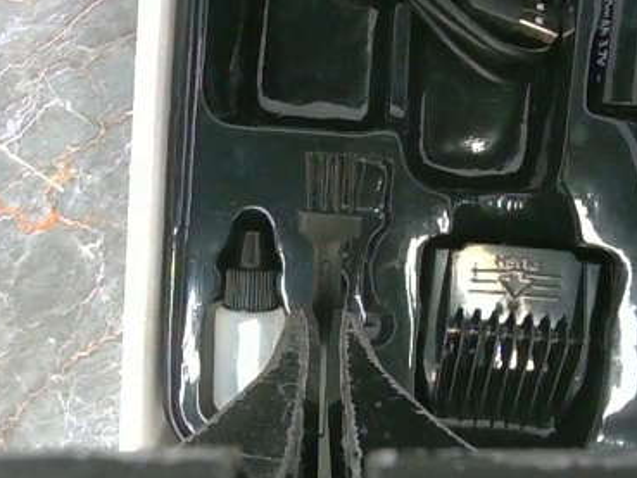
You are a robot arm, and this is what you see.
Q: the depth at pixel (454, 345)?
A: 18.9 cm
Q: Looking at this photo, what's the depth of pixel (520, 430)?
A: 19.2 cm
Q: Need depth of pixel (277, 385) from the camera.
A: 10.2 cm
Q: Taking pixel (536, 382) as the closer one, how much farther is pixel (119, 109)?
A: 5.8 cm
Q: Need depth of pixel (515, 85) from the camera.
A: 19.6 cm
